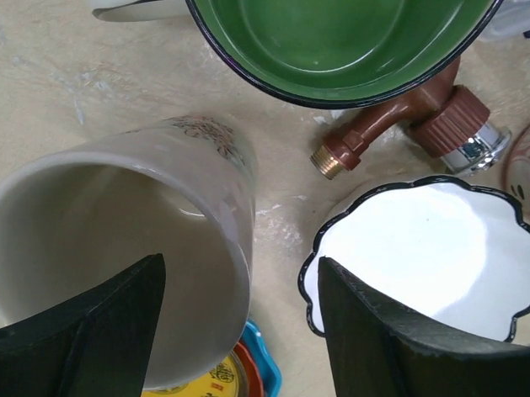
As seen from the camera, a string stretched from the gripper to the green-lined mug located at (334, 55) would run in which direction, left or right?
Options: right | left
right
To line the cream mug located at (58, 230) up horizontally with the green-lined mug located at (334, 55) in the image, which way should it slide, right or left?
Options: right | left
right
Would cropping away the left half of this picture keep the cream mug located at (58, 230) in view?
Options: no | yes
no
If the camera wanted to lean toward the scalloped bowl located at (433, 239), which way would it lean, right or left?
Options: left | right
right
